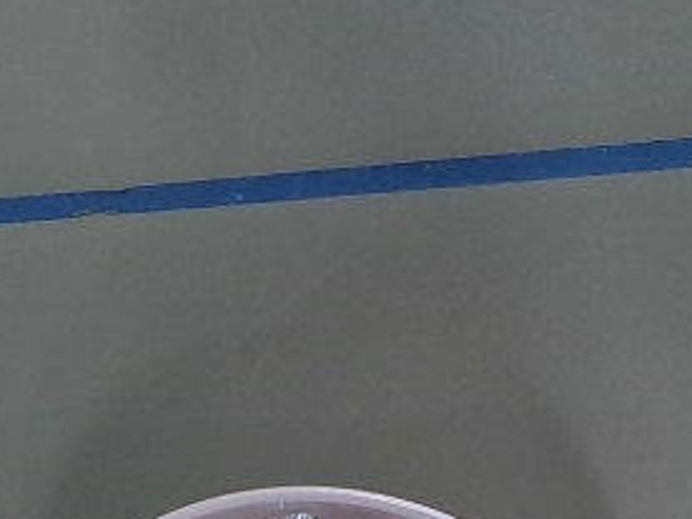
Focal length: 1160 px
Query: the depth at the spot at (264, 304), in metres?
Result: 0.414 m
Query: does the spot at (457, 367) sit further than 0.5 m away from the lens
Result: no
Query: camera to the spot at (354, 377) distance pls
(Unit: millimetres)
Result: 409 mm
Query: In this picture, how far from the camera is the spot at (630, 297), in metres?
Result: 0.396 m
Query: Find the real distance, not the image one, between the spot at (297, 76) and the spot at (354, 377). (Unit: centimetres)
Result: 10.9 cm
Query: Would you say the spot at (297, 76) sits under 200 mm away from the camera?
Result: no
